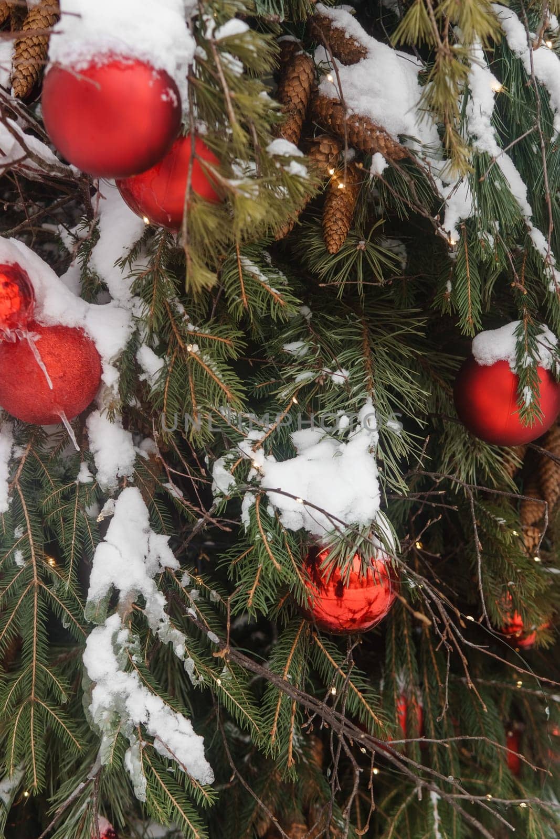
* **camera proximity the icicle seen at column 38, row 357 vs the matte red bauble seen at column 112, row 114:** matte red bauble
* **the brown pine cone seen at column 321, row 165 z-depth (millimetres):** 564
* **the matte red bauble seen at column 112, row 114 span across (millimetres):** 87
* **true length of the icicle seen at column 38, row 357 (millimetres):** 103
